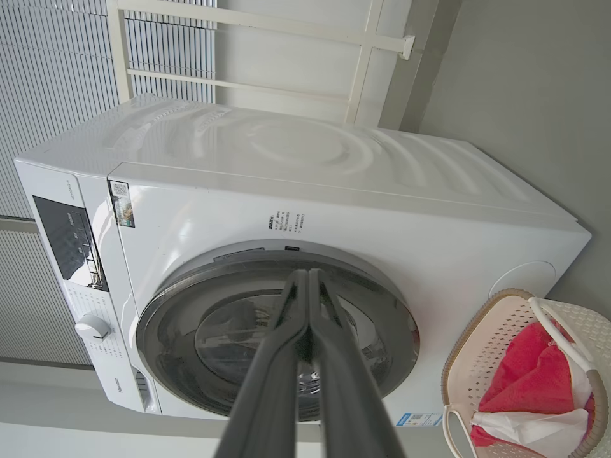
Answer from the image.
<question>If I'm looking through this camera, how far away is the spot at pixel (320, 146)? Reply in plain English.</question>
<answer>By my estimate, the spot at pixel (320, 146) is 52.7 cm from the camera.</answer>
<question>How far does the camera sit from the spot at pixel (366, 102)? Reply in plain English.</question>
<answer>The spot at pixel (366, 102) has a depth from the camera of 115.8 cm.</answer>
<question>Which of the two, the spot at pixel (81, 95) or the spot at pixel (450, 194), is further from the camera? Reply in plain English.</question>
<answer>Of the spot at pixel (81, 95) and the spot at pixel (450, 194), the one sitting further away is the spot at pixel (81, 95).</answer>
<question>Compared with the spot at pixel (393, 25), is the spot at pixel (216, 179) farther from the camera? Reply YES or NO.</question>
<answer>NO.</answer>
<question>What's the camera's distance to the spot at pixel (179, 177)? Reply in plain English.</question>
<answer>The z-distance from the camera to the spot at pixel (179, 177) is 38.4 cm.</answer>
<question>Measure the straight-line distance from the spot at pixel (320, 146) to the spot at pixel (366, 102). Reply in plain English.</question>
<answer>Measured point to point, the spot at pixel (320, 146) and the spot at pixel (366, 102) are 74.0 cm apart.</answer>
